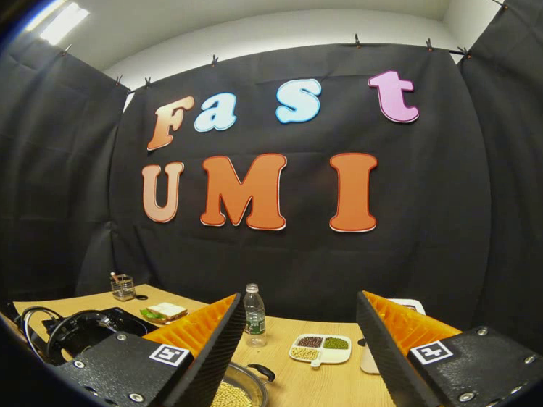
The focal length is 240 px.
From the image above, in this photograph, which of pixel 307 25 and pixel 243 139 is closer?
pixel 243 139

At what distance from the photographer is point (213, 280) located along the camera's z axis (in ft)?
2.885

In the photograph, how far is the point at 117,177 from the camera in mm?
1120

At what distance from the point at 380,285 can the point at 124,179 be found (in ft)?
4.359

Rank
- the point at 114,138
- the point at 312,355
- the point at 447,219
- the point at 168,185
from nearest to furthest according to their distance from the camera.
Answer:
the point at 312,355 < the point at 447,219 < the point at 168,185 < the point at 114,138

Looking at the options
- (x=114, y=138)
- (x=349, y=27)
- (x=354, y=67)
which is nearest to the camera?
(x=354, y=67)

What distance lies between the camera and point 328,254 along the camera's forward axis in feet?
2.426

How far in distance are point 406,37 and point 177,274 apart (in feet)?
8.381

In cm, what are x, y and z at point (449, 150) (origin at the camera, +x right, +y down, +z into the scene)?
(59.6, -20.2, 60.1)

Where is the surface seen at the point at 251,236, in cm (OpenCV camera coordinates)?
(-7.2, 13.5, 83.4)

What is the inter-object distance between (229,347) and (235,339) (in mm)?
12

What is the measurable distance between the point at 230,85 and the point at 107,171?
89.3 cm

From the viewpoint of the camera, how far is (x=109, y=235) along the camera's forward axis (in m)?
1.054

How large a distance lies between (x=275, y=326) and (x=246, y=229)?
401 mm

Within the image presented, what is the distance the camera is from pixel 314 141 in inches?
30.05

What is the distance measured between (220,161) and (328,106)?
47.8 cm

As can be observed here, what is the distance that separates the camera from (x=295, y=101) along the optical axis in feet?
2.651

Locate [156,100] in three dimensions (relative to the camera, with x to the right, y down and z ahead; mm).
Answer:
(-705, -678, 1139)

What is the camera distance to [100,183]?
3.412ft

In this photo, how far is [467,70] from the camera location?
588 mm

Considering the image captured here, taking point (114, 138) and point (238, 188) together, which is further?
point (114, 138)

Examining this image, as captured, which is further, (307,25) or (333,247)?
(307,25)

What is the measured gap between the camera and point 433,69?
2.117 feet
